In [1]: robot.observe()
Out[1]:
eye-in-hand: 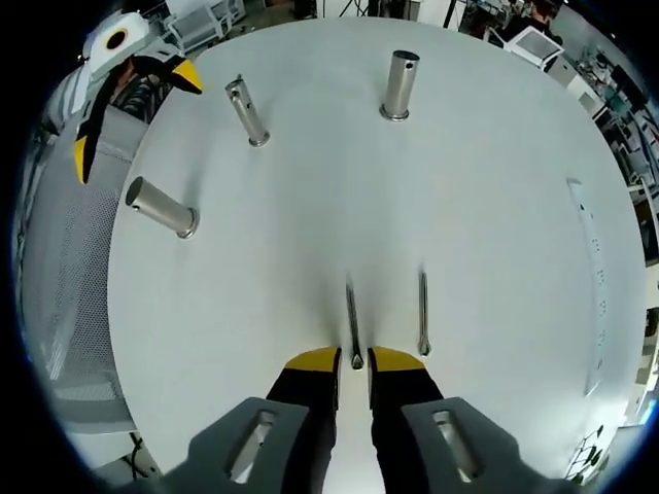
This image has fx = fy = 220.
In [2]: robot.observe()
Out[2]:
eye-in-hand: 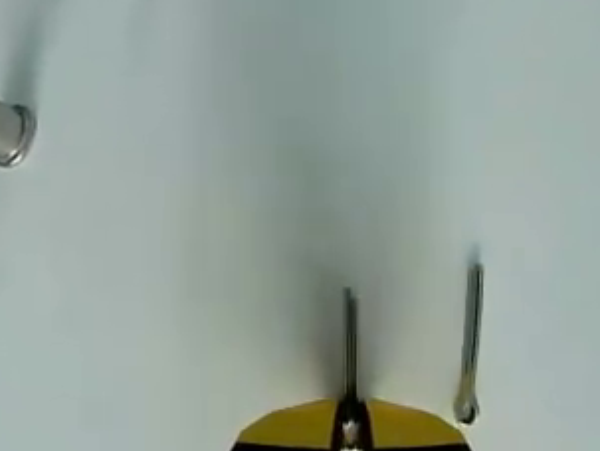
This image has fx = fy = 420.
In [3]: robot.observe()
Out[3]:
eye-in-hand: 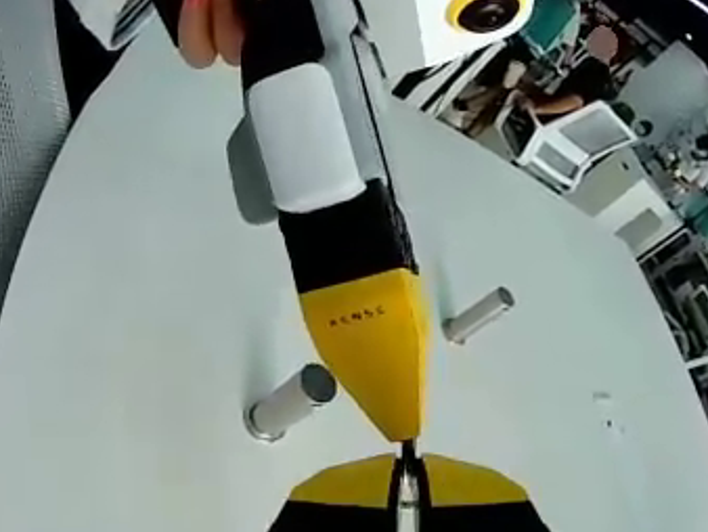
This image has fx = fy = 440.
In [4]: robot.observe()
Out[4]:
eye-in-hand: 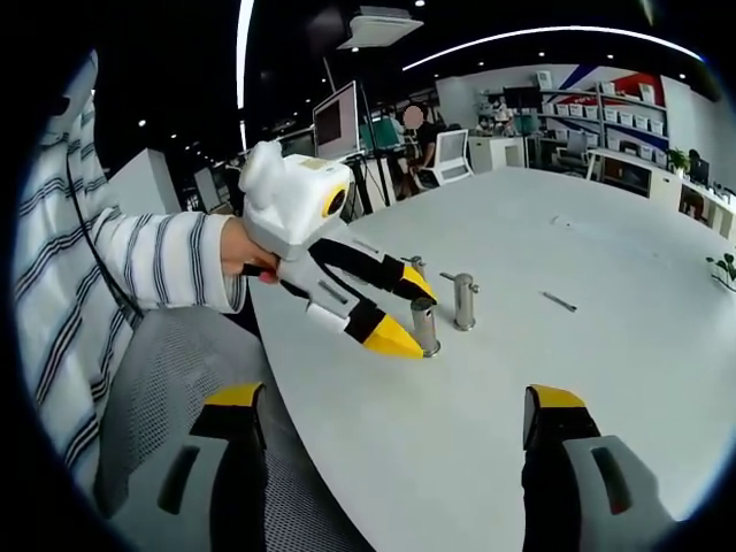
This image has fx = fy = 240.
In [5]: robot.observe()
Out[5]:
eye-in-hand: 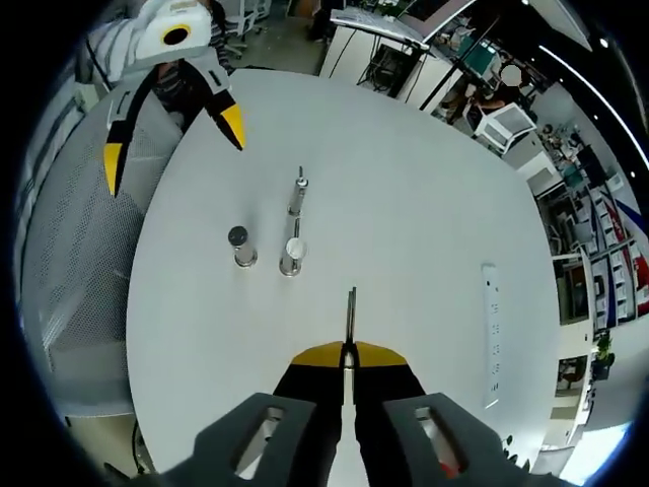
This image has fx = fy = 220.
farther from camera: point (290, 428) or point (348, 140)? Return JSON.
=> {"estimate": "point (348, 140)"}
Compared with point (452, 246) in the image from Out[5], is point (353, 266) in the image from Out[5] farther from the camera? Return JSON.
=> {"estimate": false}
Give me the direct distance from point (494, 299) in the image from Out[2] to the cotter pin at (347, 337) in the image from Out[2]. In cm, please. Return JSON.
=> {"estimate_cm": 5}
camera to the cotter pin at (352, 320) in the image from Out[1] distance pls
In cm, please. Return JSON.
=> {"estimate_cm": 13}
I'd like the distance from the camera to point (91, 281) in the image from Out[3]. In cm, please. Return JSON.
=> {"estimate_cm": 22}
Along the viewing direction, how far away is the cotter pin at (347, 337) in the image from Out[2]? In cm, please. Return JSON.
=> {"estimate_cm": 12}
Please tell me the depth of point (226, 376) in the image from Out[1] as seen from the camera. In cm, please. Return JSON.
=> {"estimate_cm": 12}
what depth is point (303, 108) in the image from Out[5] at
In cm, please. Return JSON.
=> {"estimate_cm": 34}
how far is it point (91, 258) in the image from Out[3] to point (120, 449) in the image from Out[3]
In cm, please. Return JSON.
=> {"estimate_cm": 11}
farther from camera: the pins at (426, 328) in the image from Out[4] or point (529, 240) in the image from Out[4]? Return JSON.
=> {"estimate": "point (529, 240) in the image from Out[4]"}
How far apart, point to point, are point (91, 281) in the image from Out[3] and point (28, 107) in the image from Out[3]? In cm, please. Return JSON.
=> {"estimate_cm": 13}
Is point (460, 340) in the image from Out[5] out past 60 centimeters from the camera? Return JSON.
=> {"estimate": false}
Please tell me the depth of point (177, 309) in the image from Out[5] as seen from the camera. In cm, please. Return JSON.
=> {"estimate_cm": 19}
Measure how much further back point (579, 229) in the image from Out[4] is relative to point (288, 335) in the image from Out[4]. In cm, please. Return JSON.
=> {"estimate_cm": 5}
